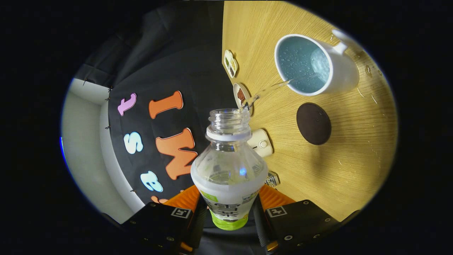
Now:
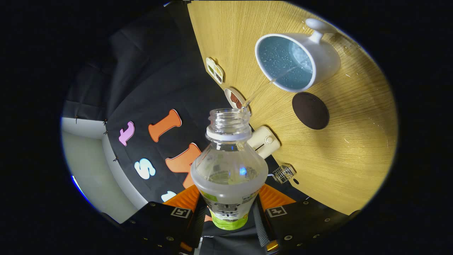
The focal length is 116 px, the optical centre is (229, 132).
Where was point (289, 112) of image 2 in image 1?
[291, 120]
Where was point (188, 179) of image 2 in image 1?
[175, 165]
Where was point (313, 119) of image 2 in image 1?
[313, 133]
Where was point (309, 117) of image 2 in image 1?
[310, 130]
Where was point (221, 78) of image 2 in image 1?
[233, 73]
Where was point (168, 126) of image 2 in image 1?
[169, 106]
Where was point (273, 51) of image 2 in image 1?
[294, 53]
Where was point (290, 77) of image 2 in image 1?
[304, 81]
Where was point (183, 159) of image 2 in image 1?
[174, 142]
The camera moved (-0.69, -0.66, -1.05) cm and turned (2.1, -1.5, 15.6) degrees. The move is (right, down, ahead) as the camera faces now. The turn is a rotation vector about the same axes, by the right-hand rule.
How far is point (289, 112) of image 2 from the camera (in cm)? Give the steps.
In image 1: (291, 120)
Lens distortion: too large to triangulate
Depth ≈ 26.9 cm
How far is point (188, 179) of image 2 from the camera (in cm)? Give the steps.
In image 1: (175, 165)
Lens distortion: too large to triangulate
Depth ≈ 70.3 cm
